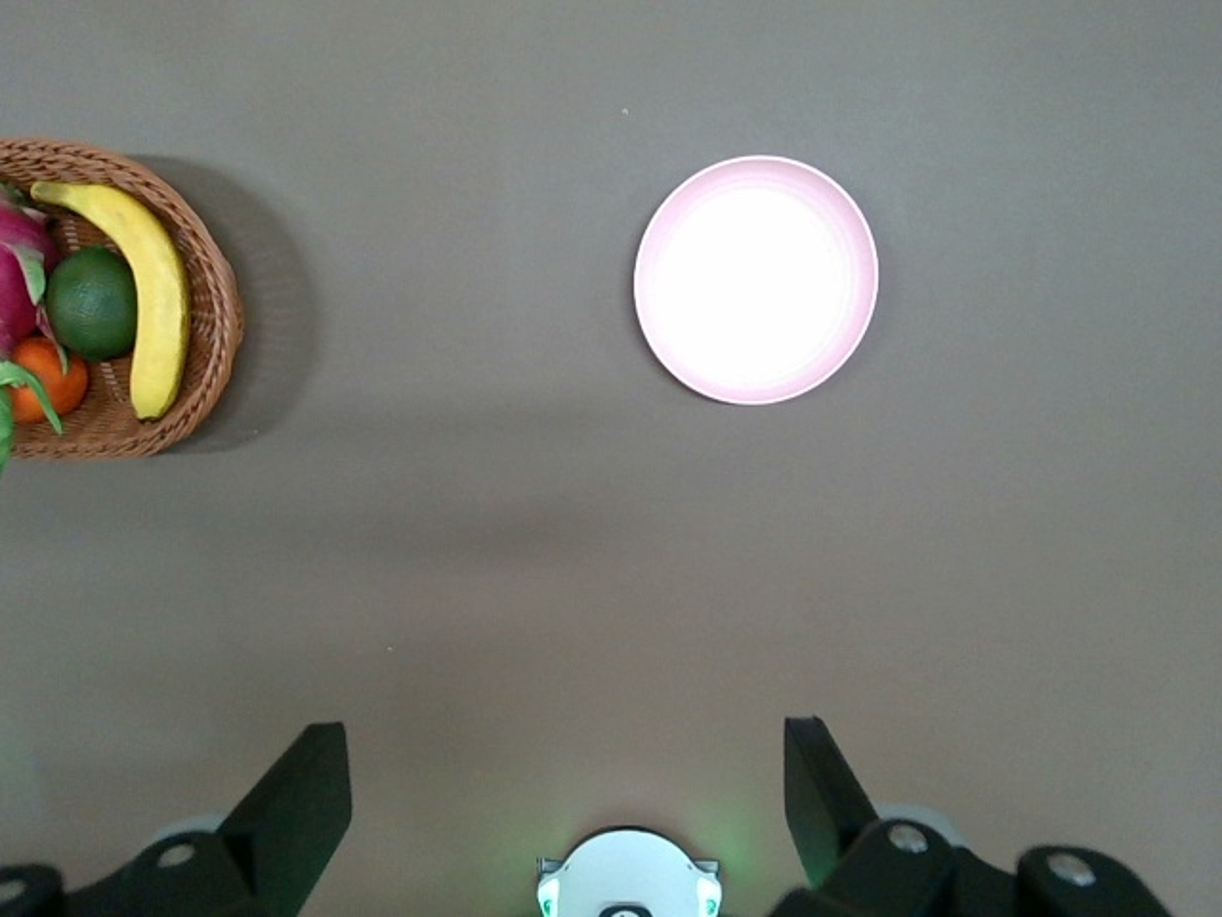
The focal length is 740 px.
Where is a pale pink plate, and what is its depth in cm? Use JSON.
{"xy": [757, 281], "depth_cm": 61.1}
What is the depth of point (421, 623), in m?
0.703
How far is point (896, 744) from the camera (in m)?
0.711
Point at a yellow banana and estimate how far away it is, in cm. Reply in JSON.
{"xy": [142, 277], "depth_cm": 56.9}
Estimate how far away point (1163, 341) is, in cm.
61.5
